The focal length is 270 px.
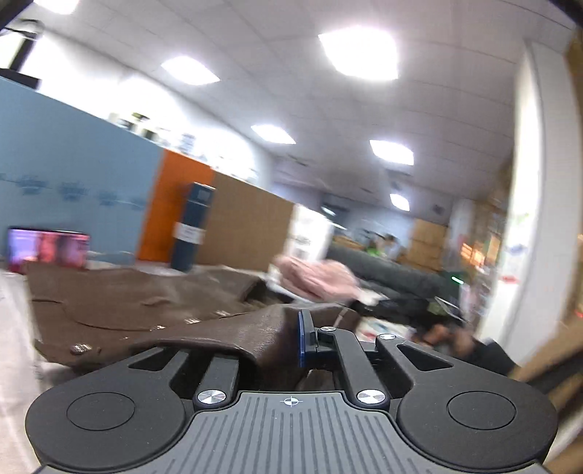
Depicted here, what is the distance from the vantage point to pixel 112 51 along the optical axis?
2450 millimetres

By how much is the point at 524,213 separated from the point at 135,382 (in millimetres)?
1818

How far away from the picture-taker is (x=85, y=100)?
2529mm

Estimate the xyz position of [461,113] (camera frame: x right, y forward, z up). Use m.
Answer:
(1.784, 2.214, 1.429)

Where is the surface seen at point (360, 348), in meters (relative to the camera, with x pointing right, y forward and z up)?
(0.023, 0.085, -0.034)

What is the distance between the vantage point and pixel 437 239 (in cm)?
381.1

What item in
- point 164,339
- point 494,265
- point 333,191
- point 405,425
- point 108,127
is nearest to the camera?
point 405,425

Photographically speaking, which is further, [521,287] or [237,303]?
[521,287]

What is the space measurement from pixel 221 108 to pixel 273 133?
3.770 feet

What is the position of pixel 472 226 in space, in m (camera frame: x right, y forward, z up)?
(3.218, 4.105, 0.383)

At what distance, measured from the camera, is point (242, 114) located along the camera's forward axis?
435.3 centimetres

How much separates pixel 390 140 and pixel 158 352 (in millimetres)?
4149

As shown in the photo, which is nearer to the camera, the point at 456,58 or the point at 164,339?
the point at 164,339

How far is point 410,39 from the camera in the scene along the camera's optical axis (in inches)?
60.96

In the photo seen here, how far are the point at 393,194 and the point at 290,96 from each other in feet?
10.21

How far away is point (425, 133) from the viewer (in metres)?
3.00

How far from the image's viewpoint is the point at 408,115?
2748 mm

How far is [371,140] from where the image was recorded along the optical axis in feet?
12.66

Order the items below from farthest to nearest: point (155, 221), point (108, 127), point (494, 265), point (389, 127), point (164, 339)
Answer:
1. point (389, 127)
2. point (494, 265)
3. point (155, 221)
4. point (108, 127)
5. point (164, 339)

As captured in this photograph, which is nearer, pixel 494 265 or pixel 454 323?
pixel 454 323

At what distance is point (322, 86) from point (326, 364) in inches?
133.59

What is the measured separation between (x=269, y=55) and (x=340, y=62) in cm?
80.3

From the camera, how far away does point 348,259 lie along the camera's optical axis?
7.400ft
